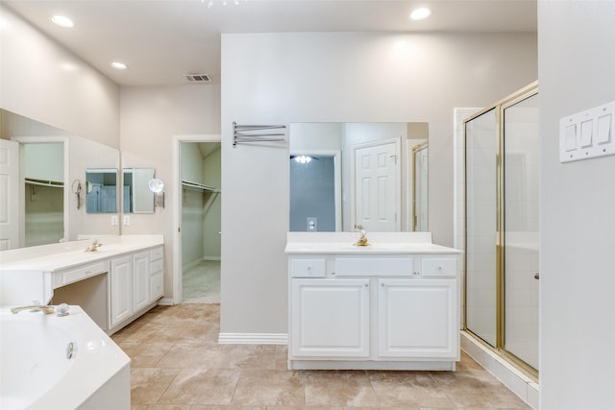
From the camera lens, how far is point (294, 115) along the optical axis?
2588 millimetres

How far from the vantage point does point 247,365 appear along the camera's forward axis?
2.19 m

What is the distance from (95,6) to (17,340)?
2.31 m

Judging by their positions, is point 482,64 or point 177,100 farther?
point 177,100

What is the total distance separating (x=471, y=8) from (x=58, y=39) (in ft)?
11.4

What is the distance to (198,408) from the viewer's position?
1705mm

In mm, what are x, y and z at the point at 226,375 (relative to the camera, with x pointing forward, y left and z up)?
(2047, 564, -1188)

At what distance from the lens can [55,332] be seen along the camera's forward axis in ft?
5.03

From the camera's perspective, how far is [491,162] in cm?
231

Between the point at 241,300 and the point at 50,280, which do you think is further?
the point at 241,300

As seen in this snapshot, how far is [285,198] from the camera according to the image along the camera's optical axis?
2600mm

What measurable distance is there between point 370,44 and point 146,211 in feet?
9.93

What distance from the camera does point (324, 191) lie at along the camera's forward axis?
2.62 m

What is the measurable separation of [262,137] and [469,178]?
182 cm

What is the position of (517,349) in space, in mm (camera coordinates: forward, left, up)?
(2021, -1440, -988)

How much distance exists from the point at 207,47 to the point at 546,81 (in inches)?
109

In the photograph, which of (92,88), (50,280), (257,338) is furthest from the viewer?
(92,88)

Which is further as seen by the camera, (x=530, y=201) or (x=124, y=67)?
(x=124, y=67)

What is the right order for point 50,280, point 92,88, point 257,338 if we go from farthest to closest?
point 92,88, point 257,338, point 50,280

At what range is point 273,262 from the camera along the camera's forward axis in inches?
101

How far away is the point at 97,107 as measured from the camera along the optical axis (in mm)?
3154

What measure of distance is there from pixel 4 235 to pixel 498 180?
365 centimetres

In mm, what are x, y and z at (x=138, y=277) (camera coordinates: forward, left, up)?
(3033, 1735, -751)
